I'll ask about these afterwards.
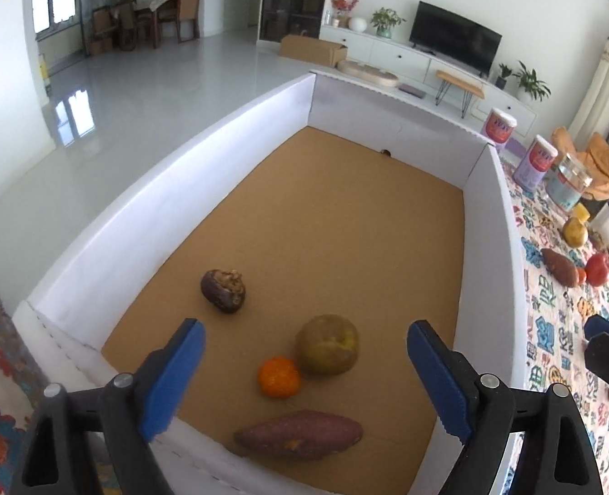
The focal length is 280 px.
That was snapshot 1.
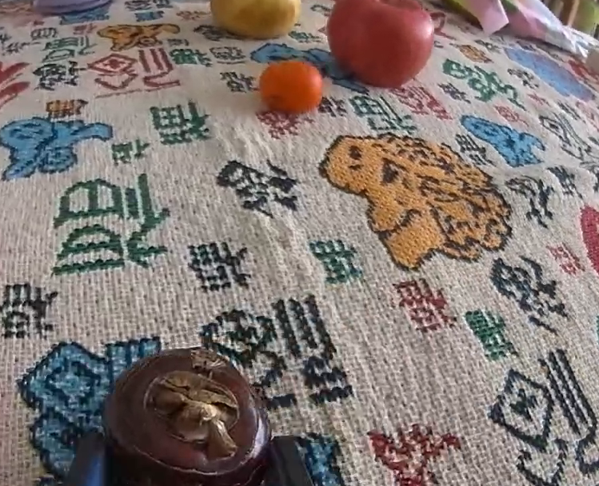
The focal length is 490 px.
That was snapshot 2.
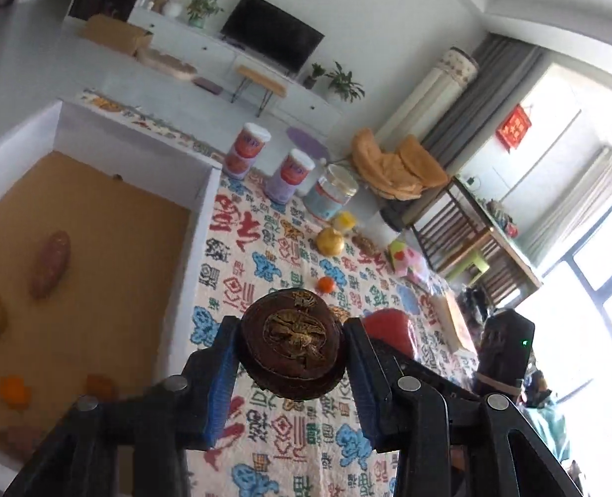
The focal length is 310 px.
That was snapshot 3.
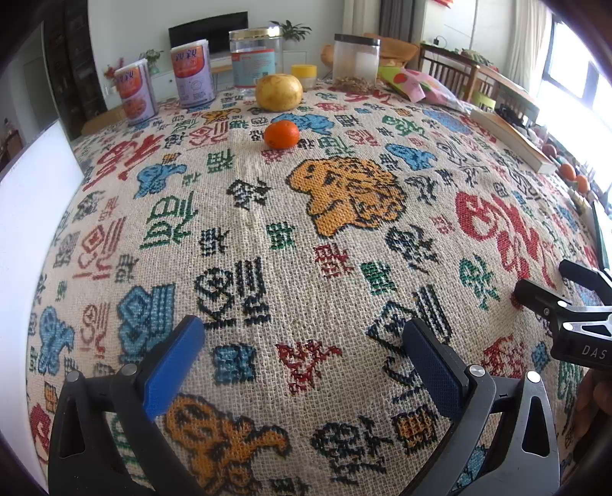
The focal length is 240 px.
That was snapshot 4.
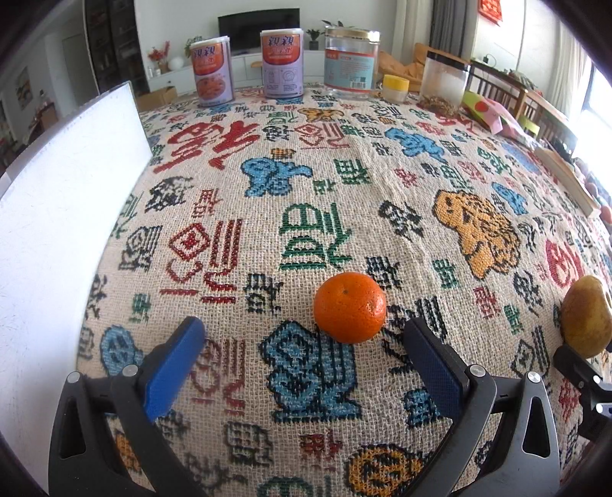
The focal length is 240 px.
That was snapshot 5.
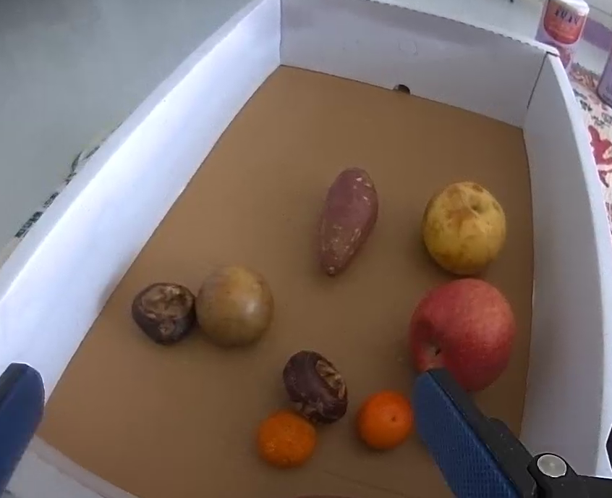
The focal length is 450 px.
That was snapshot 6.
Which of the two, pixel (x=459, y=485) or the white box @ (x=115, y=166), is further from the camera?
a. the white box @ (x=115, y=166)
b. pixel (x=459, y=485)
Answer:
a
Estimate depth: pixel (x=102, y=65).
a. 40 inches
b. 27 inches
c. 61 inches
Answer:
c
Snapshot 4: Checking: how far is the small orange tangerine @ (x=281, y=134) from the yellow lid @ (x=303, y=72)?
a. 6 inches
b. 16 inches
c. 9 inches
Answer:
c
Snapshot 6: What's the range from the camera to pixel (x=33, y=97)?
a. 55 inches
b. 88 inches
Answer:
a
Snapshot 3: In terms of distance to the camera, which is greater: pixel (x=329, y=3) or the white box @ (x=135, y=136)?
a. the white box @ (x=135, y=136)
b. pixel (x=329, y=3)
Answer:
b
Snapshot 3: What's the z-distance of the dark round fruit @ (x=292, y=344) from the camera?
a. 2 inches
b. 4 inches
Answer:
b
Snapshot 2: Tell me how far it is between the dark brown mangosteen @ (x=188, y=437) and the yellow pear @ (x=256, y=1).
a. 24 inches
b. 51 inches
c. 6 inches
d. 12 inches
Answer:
d
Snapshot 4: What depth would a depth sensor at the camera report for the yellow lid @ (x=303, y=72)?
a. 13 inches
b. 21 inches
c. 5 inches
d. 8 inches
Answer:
a
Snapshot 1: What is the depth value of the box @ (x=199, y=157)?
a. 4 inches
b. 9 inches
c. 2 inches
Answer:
b
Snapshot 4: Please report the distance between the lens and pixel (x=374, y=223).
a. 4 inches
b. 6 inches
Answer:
b
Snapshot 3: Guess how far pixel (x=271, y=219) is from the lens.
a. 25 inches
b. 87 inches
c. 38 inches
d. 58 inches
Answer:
a
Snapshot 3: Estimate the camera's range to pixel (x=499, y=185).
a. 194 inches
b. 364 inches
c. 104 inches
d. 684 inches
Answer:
c
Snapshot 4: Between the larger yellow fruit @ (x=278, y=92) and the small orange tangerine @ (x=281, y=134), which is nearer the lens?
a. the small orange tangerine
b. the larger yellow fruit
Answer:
a
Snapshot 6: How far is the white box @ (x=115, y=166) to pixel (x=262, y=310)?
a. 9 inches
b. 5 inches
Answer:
b
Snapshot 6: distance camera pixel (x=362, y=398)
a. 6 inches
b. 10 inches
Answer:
b
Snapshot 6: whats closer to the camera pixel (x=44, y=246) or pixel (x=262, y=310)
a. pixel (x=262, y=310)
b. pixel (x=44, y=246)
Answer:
b
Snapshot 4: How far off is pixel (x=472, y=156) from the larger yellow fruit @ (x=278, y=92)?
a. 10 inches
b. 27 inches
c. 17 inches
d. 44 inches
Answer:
a
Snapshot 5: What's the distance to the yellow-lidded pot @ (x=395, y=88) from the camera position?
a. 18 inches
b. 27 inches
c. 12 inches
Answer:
c
